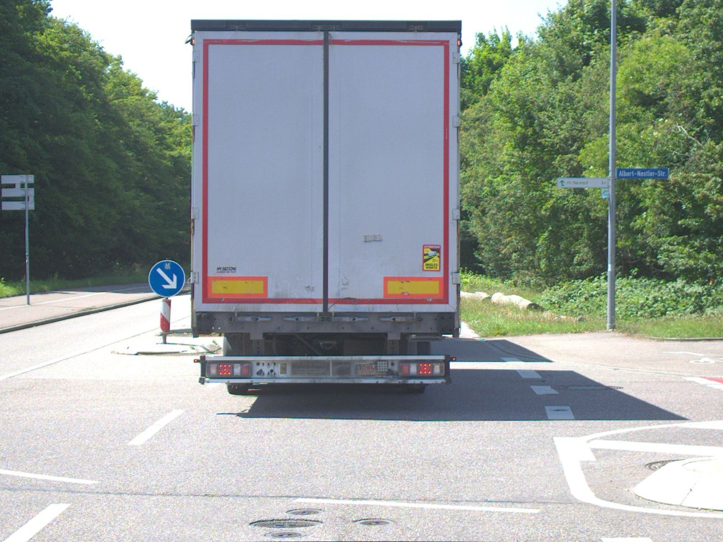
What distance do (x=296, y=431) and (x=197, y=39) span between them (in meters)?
3.64

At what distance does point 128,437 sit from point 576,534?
228 inches

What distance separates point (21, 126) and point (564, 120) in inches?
1030

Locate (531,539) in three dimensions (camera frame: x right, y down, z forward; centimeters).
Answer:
(92, 144, 835)

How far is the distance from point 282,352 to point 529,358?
8316 mm

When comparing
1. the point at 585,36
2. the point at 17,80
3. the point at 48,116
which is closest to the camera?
the point at 585,36

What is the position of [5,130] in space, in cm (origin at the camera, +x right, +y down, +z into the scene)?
(-1562, -613, 6788)

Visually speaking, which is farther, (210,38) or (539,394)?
(539,394)

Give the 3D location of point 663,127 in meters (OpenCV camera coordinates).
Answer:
(7.89, -3.72, 40.45)

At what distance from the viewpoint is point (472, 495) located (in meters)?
9.97

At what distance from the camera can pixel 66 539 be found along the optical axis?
27.3 ft

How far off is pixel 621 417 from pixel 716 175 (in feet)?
65.1

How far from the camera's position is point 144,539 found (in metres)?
8.27

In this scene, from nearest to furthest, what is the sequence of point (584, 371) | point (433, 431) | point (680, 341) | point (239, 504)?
point (239, 504) < point (433, 431) < point (584, 371) < point (680, 341)

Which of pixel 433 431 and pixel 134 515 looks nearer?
pixel 134 515

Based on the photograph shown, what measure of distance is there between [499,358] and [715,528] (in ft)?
50.9

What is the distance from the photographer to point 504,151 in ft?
208

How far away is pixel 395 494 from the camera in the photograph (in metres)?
9.91

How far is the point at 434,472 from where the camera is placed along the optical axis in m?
10.9

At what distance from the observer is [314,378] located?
1450cm

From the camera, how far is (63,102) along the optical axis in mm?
71393

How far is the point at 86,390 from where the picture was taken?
17952 mm

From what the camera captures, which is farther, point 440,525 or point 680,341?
point 680,341
